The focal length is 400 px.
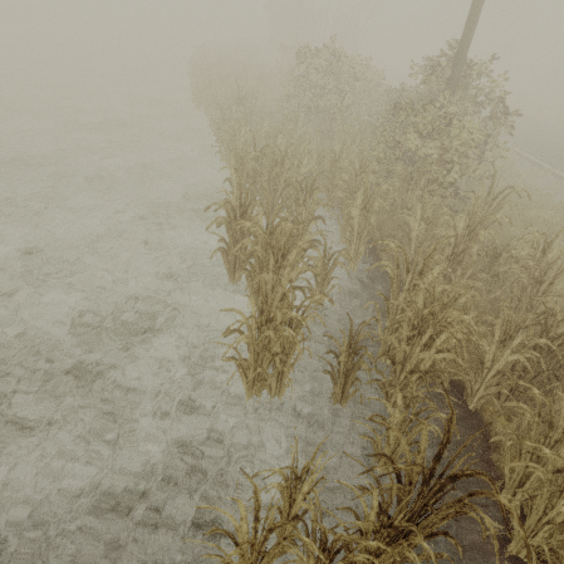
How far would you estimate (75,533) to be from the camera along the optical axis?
3536 mm

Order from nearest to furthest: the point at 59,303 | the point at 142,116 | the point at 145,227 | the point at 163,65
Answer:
the point at 59,303
the point at 145,227
the point at 142,116
the point at 163,65

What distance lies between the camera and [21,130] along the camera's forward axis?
12.1 meters

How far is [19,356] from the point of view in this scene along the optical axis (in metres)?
4.92

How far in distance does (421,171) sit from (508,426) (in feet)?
16.3

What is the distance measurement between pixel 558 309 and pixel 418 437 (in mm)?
2246

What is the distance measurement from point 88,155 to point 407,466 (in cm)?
1175

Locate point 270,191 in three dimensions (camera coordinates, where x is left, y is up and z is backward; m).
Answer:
(0.28, 2.04, -8.88)

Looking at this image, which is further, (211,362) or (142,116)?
(142,116)

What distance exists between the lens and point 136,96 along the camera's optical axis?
62.8ft

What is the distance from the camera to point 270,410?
197 inches

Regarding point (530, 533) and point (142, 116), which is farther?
point (142, 116)

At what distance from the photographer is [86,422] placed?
439 cm

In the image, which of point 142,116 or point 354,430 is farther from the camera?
point 142,116

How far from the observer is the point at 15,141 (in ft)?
36.7

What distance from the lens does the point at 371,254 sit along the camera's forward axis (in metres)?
8.62

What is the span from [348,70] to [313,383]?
12.3 meters

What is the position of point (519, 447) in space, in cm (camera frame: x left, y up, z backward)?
(-223, -156, -419)

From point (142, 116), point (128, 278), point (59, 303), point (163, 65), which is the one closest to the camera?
point (59, 303)

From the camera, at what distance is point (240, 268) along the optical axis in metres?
6.43

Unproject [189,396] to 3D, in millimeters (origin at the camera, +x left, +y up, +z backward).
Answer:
(1164, -1397, -4966)

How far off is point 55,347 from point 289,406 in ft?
10.4
